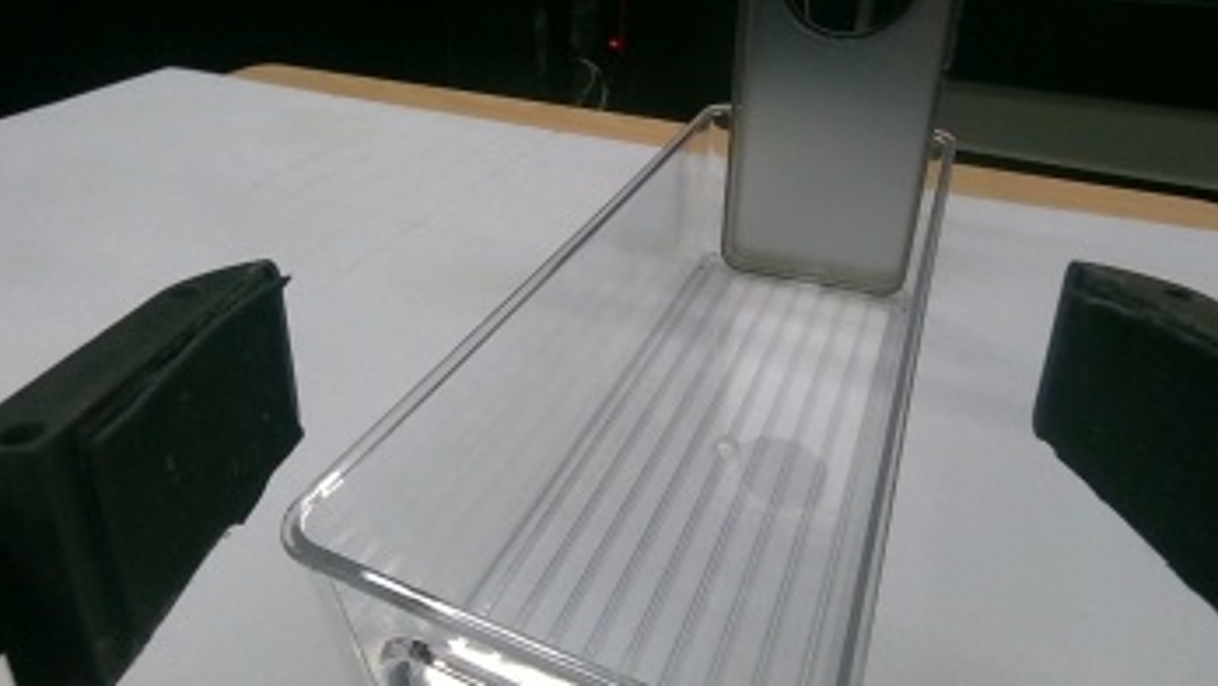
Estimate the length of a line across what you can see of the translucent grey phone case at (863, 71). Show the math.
Physical size: about 7.8 cm
Edge pixels: (735, 60), (940, 79)
Size in the image = sqrt((940 - 735)^2 + (79 - 60)^2) = 206 px
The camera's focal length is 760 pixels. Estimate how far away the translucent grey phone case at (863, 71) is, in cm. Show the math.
Distance = focal length * physical size / size in the image = 760 * 7.8 / 206 = 28.8 cm
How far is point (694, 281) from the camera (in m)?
0.338
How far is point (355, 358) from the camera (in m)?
0.299
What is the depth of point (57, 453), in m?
0.056
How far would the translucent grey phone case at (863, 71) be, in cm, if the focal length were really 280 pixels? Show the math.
Distance = focal length * physical size / size in the image = 280 * 7.8 / 206 = 10.6 cm
